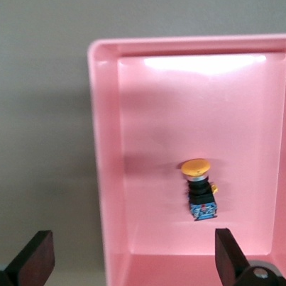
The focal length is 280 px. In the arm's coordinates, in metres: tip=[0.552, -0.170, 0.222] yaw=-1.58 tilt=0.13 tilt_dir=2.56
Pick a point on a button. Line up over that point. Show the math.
Button: pixel (199, 189)
Spot straight below the gripper: (154, 141)
Error right in the picture ≈ 0.062 m
Error up in the picture ≈ -0.058 m
Picture right, in the arm's axes = (cos(yaw), sin(yaw)) = (cos(-1.58), sin(-1.58)) = (-0.009, -1.000)
Picture up, in the arm's axes = (-sin(yaw), cos(yaw)) = (1.000, -0.009)
Move = error right × picture right + error up × picture up = 0.062 × (-0.009, -1.000) + (-0.058) × (1.000, -0.009) = (-0.059, -0.061) m
Goal = tip + move = (0.552, -0.170) + (-0.059, -0.061) = (0.493, -0.231) m
Length of the move = √((-0.059)² + (-0.061)²) = 0.085 m
Already lined up (within 0.02 m)? 0.085 ≥ 0.02, so no
